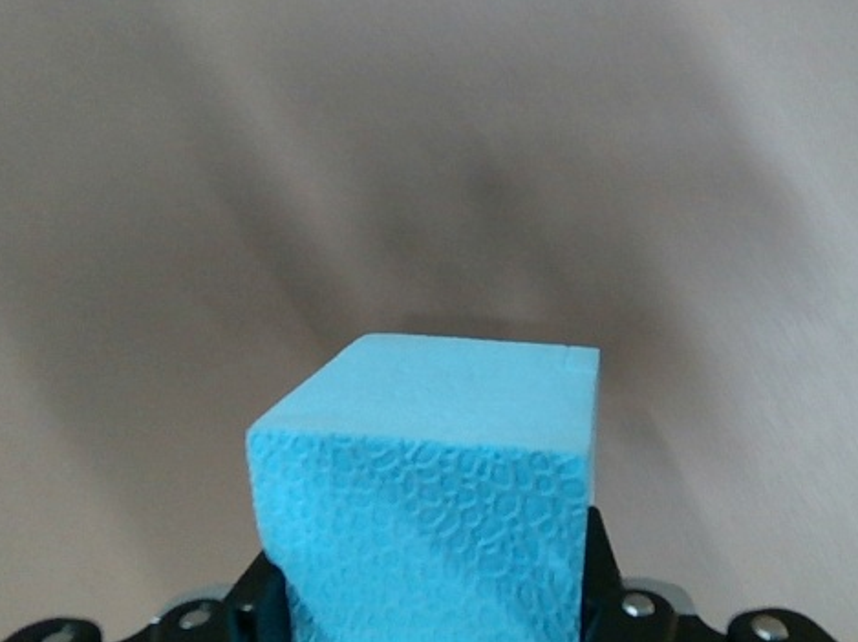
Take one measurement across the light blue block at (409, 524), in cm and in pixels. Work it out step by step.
Real span ≈ 5.8 cm
Opposite edges: (258, 524), (584, 524)
Span in the image = 584 - 258 = 326 px
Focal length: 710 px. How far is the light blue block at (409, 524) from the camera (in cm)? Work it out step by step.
Depth = focal length × real span / span in the image = 710 × 5.8 / 326 = 12.6 cm
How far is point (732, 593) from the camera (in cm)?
20.4
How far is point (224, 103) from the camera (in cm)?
22.6
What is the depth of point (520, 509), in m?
0.117
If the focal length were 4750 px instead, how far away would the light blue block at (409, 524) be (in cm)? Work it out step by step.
Depth = focal length × real span / span in the image = 4750 × 5.8 / 326 = 84.5 cm
